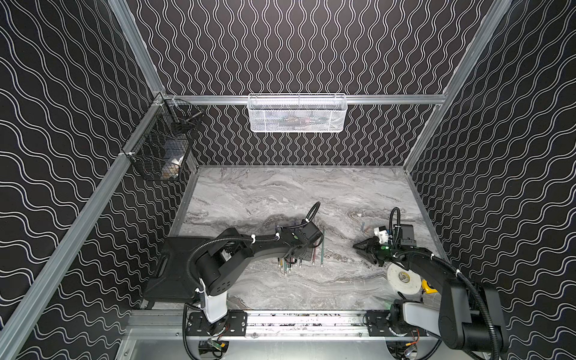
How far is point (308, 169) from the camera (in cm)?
122.3
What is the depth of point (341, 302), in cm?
80.8
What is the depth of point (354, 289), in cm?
83.6
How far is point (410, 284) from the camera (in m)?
0.835
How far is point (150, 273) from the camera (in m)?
0.887
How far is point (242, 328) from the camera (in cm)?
74.8
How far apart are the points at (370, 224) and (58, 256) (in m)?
1.024
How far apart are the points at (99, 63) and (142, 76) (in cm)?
22.0
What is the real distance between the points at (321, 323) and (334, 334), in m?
0.050
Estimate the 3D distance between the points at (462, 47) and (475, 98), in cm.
19.1
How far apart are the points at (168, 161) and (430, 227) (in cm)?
116.7
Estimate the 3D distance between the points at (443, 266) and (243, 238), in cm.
48.9
